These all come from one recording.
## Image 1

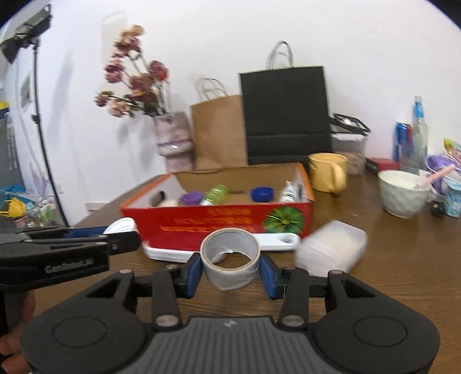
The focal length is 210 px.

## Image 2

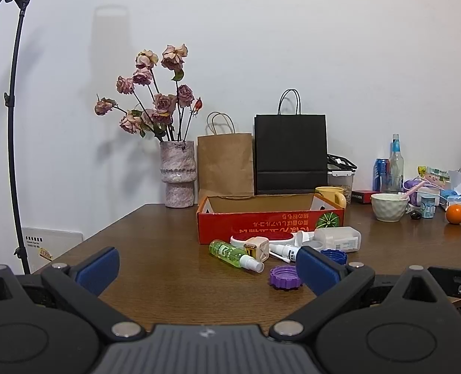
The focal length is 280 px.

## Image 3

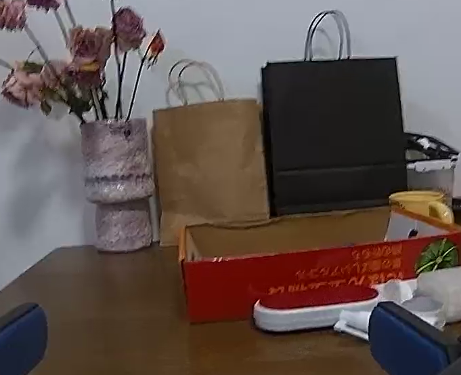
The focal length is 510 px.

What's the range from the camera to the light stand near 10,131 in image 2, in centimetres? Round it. 75 cm
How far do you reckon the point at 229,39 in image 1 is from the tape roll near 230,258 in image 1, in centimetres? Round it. 72 cm
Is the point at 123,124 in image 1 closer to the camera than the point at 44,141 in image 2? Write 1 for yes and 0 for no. 1
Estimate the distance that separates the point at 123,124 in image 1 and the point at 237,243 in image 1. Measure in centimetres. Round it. 98 cm
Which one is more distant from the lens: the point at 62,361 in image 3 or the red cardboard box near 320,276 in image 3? The red cardboard box near 320,276 in image 3
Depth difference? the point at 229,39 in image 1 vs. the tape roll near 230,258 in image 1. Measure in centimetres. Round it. 27 cm
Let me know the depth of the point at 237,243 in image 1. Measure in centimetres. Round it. 16 cm
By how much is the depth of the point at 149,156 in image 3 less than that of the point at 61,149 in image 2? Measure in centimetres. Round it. 16 cm
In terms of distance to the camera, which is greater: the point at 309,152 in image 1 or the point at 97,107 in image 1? The point at 97,107 in image 1
